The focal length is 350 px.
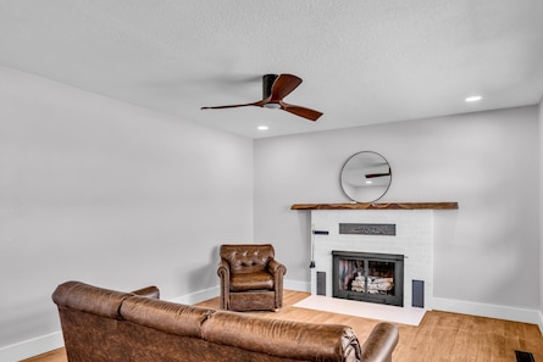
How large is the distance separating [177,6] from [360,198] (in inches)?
152

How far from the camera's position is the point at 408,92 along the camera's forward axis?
149 inches

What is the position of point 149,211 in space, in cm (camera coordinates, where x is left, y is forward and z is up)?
(155, 452, -40)

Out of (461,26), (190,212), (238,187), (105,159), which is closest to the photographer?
(461,26)

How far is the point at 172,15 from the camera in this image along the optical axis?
242 cm

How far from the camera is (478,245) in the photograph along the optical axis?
4410 millimetres

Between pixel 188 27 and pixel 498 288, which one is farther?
pixel 498 288

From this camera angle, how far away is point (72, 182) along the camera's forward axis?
3749 mm

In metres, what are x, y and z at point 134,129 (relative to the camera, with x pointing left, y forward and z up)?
(1.66, 4.40, 0.61)

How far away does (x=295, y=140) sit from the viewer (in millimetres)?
6006

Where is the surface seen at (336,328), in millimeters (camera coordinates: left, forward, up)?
(-299, 1571, -682)

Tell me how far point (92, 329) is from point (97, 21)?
6.95 ft

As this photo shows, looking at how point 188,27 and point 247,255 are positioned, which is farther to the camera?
point 247,255

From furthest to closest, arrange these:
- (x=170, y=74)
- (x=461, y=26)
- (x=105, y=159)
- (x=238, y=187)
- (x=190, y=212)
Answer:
(x=238, y=187) → (x=190, y=212) → (x=105, y=159) → (x=170, y=74) → (x=461, y=26)

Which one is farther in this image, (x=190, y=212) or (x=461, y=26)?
(x=190, y=212)

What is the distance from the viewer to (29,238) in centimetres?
336

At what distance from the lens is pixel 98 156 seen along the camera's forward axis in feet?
13.1

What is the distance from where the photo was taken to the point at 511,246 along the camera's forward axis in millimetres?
4222

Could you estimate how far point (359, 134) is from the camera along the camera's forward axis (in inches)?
213

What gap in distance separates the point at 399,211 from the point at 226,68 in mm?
3109

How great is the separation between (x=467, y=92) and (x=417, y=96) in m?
0.50

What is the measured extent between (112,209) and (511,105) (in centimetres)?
489

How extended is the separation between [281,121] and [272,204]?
1673 millimetres
